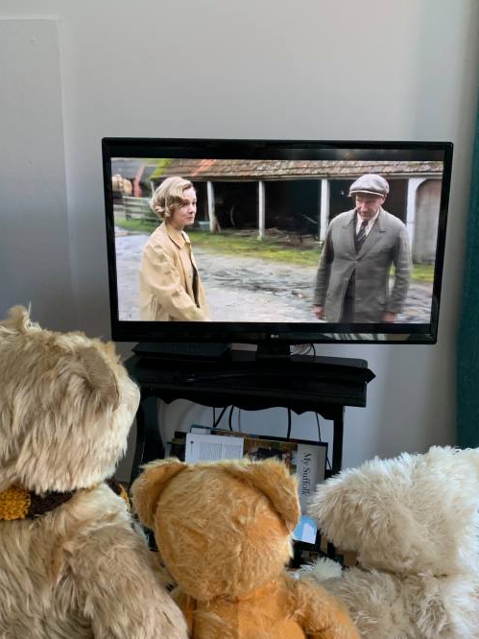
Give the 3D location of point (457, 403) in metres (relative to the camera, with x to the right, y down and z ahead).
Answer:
(0.68, 0.26, 1.77)

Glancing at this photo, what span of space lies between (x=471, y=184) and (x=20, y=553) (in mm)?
1479

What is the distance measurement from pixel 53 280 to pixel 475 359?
130 centimetres

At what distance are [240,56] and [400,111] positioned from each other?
0.49 metres

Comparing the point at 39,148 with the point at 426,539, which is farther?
the point at 39,148

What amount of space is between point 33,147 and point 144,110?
0.35m

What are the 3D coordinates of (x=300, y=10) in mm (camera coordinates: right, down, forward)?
(174, -876, 1614)

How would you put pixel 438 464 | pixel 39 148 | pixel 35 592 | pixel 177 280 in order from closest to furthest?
1. pixel 35 592
2. pixel 438 464
3. pixel 177 280
4. pixel 39 148

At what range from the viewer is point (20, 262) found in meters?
1.80

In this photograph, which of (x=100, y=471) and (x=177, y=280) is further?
(x=177, y=280)

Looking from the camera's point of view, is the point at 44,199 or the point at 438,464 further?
the point at 44,199

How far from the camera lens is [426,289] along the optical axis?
147 centimetres

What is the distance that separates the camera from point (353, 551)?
116 cm

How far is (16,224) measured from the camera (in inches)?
69.8

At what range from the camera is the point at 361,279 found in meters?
1.45

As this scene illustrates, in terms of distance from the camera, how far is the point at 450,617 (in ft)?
3.17

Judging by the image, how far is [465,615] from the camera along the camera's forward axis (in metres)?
0.99

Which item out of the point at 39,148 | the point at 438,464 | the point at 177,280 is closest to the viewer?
the point at 438,464

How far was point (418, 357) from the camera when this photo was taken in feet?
5.87

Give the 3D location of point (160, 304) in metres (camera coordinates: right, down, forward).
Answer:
(-0.20, -0.04, 1.48)

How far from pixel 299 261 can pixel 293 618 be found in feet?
2.75

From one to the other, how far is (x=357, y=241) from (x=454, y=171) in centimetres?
49

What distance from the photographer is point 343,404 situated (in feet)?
4.50
